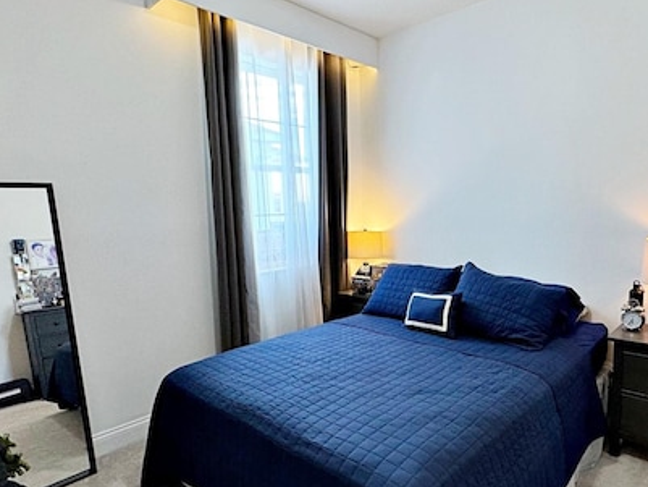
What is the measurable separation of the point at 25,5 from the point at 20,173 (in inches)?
31.2

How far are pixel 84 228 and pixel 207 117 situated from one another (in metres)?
0.95

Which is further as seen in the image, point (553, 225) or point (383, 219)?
point (383, 219)

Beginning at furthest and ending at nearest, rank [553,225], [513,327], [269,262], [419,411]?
[269,262], [553,225], [513,327], [419,411]

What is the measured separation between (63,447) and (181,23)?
7.88 feet

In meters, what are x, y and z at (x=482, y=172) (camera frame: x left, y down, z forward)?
(-1.11, -0.49, 3.10)

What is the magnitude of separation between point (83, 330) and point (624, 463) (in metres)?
2.91

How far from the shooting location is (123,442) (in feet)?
9.36

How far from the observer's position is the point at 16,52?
2488mm

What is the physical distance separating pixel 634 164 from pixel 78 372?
3200 mm

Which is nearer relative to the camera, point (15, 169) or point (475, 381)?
point (475, 381)

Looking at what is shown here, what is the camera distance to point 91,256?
2732 mm

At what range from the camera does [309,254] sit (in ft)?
11.7

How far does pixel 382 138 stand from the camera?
3.83 metres

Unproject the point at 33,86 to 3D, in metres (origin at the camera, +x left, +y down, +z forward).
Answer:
(1.36, -0.75, 2.53)

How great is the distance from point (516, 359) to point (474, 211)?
1.36 metres

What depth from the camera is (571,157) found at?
2.64 metres

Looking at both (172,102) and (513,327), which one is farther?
(172,102)

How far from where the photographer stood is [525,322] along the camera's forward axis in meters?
2.30

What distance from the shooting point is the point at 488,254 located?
3099mm

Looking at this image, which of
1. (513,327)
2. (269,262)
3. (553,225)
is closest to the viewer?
(513,327)

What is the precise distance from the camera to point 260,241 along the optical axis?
3.34m

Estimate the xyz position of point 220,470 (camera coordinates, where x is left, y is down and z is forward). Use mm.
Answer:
(390, 899, 1911)
